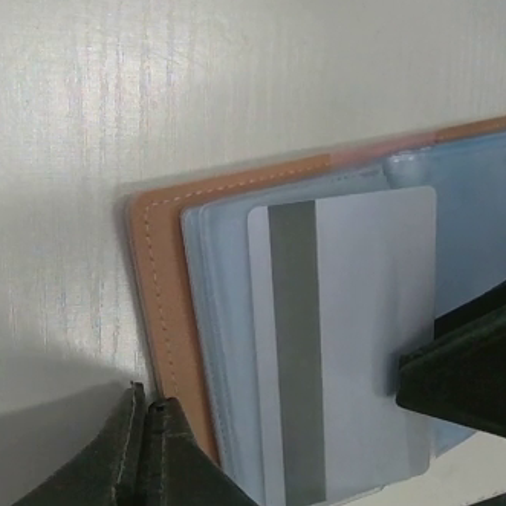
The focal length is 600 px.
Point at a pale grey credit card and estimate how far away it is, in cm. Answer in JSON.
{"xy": [343, 266], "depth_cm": 15.4}
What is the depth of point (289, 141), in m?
0.155
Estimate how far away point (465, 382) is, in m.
0.146
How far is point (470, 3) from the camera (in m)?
0.174
